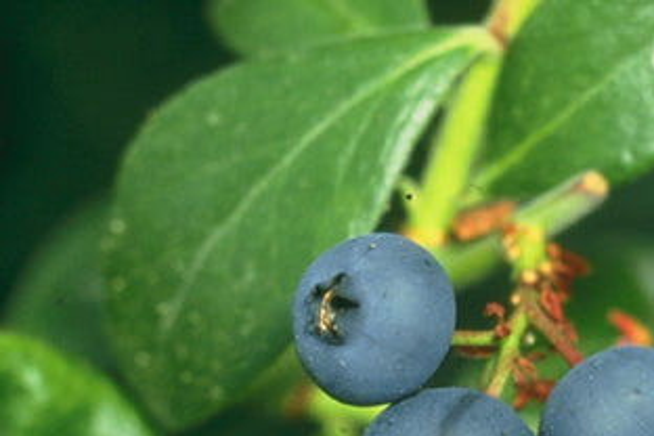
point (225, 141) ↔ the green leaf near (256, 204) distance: 6 millimeters
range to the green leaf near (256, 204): 132 millimeters
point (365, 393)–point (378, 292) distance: 6 millimeters
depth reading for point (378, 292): 115 millimeters
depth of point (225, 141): 135 millimeters
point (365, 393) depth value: 116 millimeters
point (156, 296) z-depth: 135 millimeters
